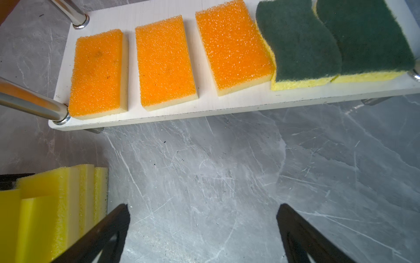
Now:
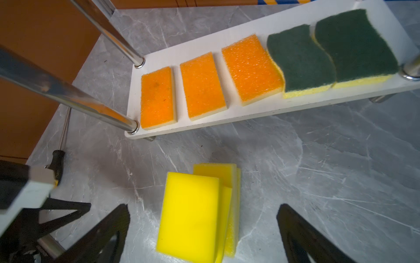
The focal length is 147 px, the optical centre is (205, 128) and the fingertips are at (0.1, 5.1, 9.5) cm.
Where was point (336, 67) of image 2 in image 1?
[342, 54]
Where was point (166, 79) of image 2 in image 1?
[114, 48]
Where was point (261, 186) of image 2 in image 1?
[234, 197]
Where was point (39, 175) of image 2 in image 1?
out of view
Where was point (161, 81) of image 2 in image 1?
[105, 50]
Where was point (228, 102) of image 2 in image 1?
[200, 88]
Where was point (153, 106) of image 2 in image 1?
[90, 85]
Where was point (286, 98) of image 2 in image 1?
[275, 90]
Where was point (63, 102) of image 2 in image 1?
out of view
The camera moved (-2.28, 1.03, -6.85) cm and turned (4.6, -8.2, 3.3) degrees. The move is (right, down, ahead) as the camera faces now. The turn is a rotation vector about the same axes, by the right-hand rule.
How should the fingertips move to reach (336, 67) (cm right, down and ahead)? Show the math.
Match in image 1: (342, 54)
Lens distortion: small
With the camera's turn undone = (342, 54) rotated by (-4.6, 8.2, -3.3) degrees = (375, 49)
Shift in x = 375 - 336 = 39 px
Pixels from centre = 375 - 205 = 170 px
Depth = (focal length * move right - pixels from centre * move ahead) / shift = (147 * (-2.28) - 170 * (-6.85)) / 39 = (-335.16 - (-1164.5)) / 39 = 829.34 / 39 = 21.3 cm
Right of the camera ≈ 19.0 cm
Down from the camera ≈ -8.2 cm
From the fingertips = (right, down, depth) - fingertips = (19.0, -8.2, 21.3) - (0.1, 5.1, 9.5) = (18.9, -13.3, 11.8) cm
Would the fingertips close on that exact spot? no
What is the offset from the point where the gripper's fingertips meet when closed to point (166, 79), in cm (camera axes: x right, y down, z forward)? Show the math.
Match in image 1: (114, 48)
Lens distortion: small
With the camera's turn undone = (114, 48) rotated by (-4.6, 8.2, -3.3) degrees = (140, 72)
Shift in x = 140 - 166 = -26 px
Pixels from centre = 140 - 205 = -65 px
Depth = (focal length * move right - pixels from centre * move ahead) / shift = (147 * (-2.28) - (-65) * (-6.85)) / (-26) = (-335.16 - 445.25) / (-26) = -780.41 / (-26) = 30.0 cm
Right of the camera ≈ -8.0 cm
Down from the camera ≈ -9.3 cm
From the fingertips = (right, down, depth) - fingertips = (-8.0, -9.3, 30.0) - (0.1, 5.1, 9.5) = (-8.1, -14.4, 20.5) cm
Would the fingertips close on that exact spot? no
